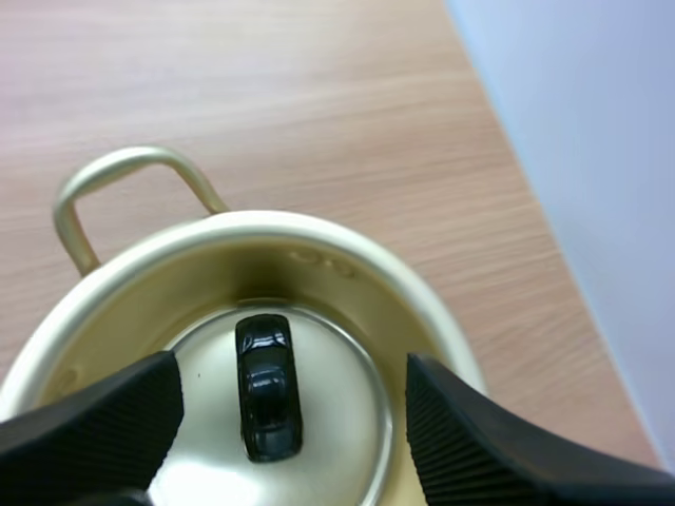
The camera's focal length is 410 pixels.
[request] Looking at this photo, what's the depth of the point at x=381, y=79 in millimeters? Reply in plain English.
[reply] The depth is 286 millimeters.
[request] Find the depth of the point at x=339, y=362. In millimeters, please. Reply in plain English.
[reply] Around 211 millimeters.
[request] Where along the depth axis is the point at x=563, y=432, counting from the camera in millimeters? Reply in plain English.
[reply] Roughly 221 millimeters.
